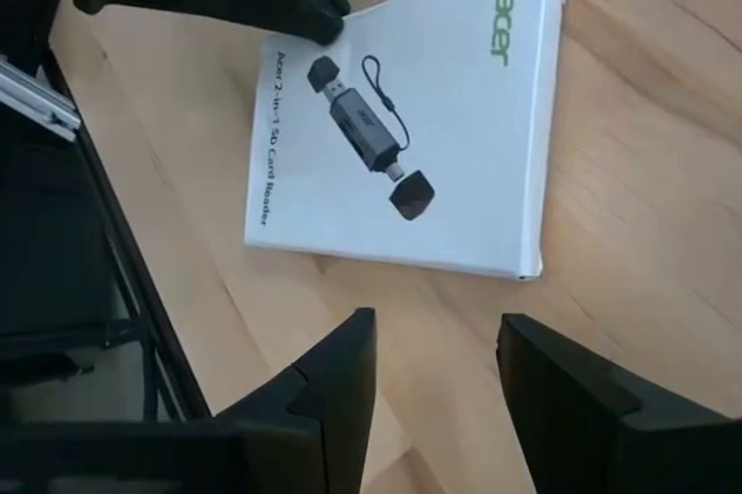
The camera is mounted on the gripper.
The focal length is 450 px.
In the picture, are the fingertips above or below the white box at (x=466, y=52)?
below
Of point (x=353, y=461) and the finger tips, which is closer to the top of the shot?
the finger tips
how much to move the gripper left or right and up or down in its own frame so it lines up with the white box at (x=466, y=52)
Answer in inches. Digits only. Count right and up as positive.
0.3, 2.5
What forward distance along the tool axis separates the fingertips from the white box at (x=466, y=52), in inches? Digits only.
1.6
